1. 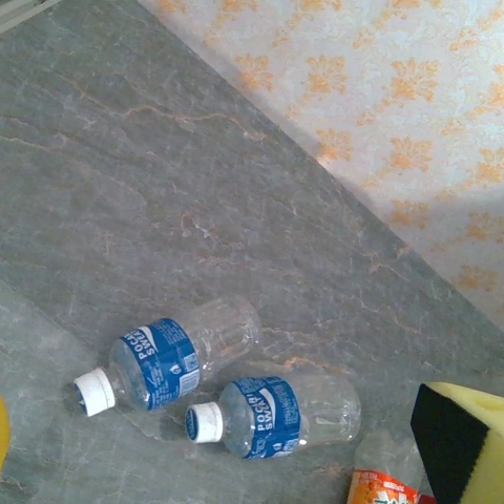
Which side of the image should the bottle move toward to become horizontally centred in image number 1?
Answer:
right
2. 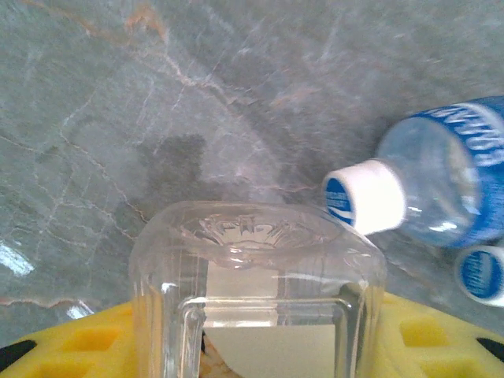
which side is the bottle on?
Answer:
right
